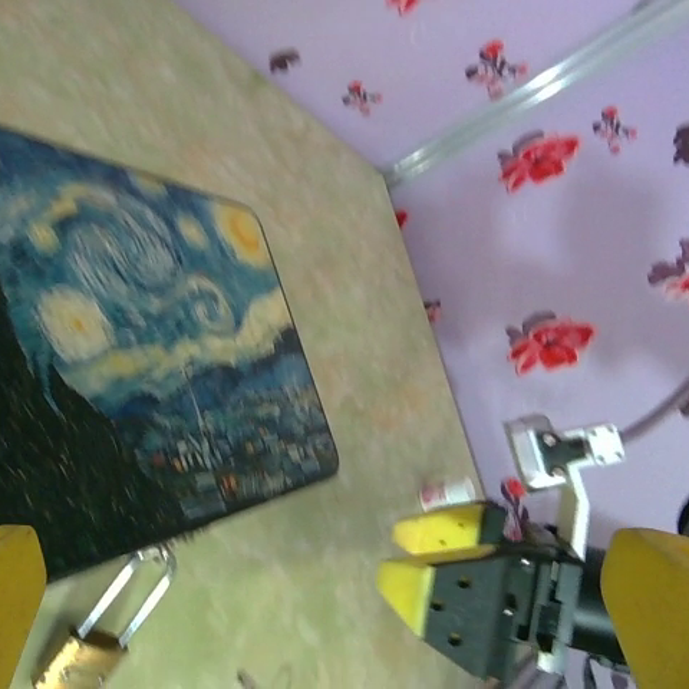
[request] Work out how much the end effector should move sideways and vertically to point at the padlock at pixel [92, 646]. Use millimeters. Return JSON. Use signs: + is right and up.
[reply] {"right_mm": -96, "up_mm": -154}
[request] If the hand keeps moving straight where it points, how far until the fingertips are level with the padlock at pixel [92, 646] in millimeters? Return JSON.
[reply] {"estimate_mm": 73}
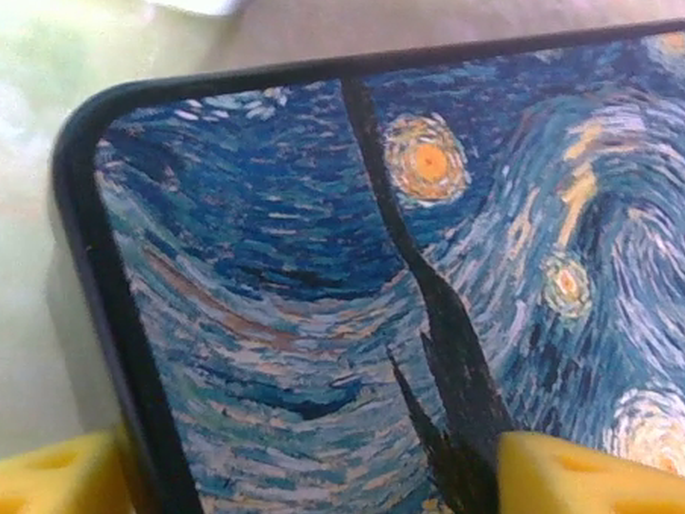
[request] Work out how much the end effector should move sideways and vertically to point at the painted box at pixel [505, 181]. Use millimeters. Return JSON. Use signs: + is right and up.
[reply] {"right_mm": 40, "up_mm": 22}
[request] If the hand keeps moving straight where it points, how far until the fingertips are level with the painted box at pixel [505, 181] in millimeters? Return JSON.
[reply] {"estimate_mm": 47}
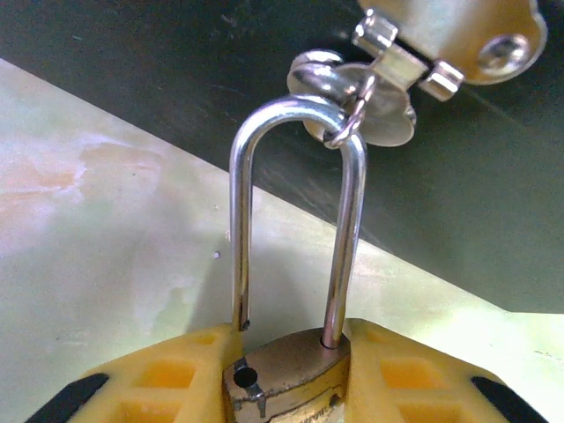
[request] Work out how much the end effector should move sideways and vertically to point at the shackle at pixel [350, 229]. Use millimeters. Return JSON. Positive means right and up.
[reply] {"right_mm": 13, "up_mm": 34}
